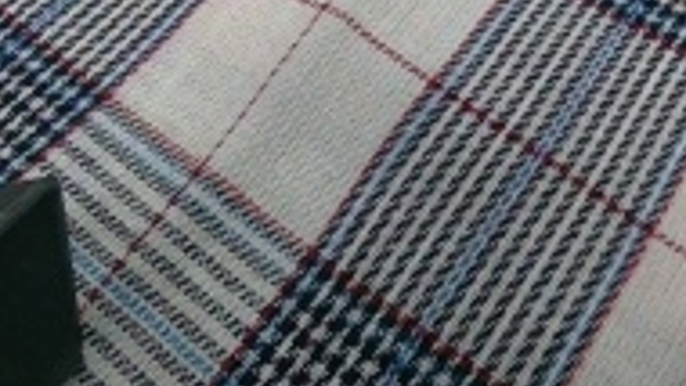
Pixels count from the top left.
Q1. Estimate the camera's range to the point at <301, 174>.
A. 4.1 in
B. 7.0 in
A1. A

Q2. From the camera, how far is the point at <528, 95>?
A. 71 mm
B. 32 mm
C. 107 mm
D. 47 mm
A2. C

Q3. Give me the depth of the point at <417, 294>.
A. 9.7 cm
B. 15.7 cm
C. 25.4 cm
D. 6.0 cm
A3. A

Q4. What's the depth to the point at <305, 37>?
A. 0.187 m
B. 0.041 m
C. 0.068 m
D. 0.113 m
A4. D

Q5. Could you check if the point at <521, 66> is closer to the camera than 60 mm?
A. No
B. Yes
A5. A

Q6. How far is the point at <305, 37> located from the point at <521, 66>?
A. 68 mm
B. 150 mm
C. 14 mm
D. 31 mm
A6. D

